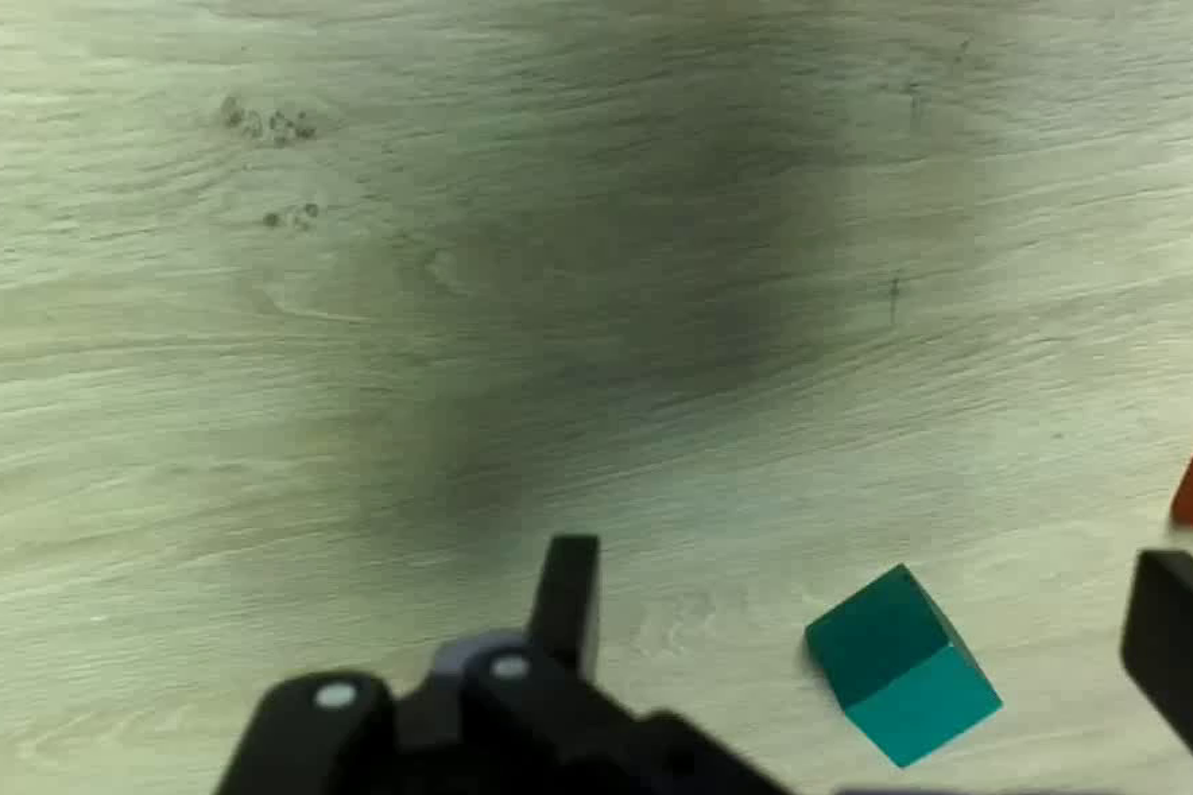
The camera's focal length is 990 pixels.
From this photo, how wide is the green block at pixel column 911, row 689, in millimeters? Around 53 mm, I'd say.
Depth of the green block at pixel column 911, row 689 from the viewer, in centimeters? Depth: 38.2 cm.
